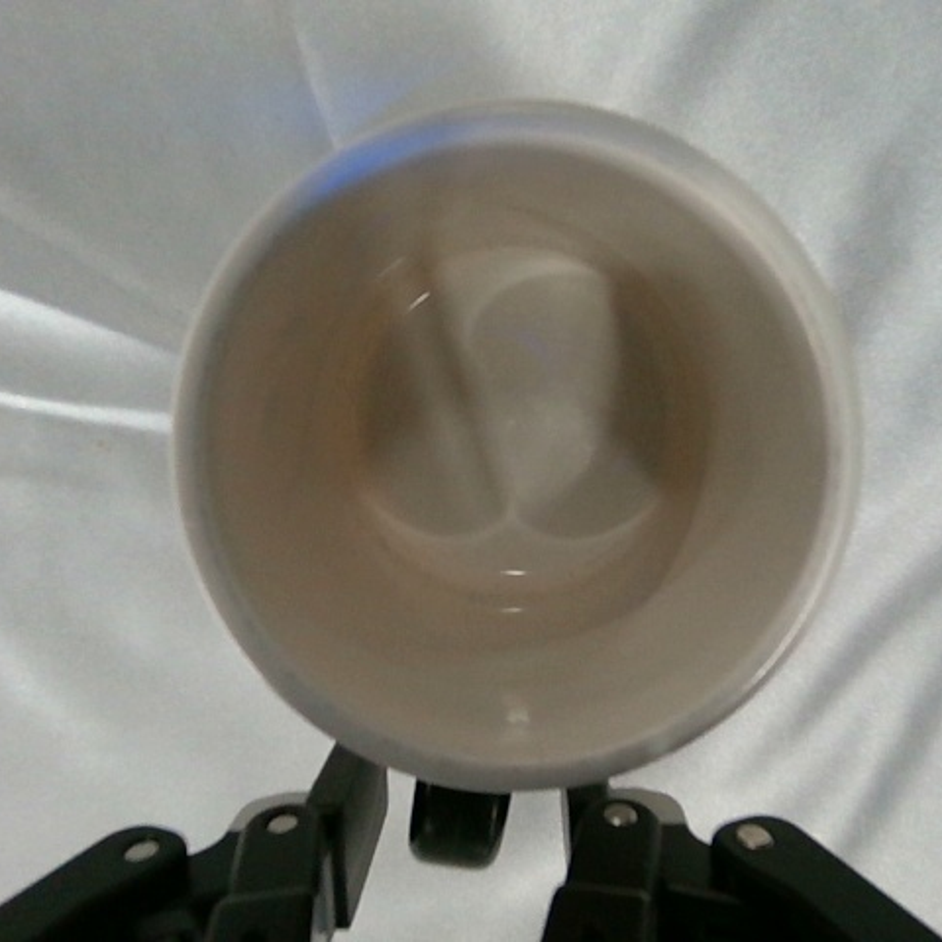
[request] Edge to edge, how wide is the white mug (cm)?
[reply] About 10cm.
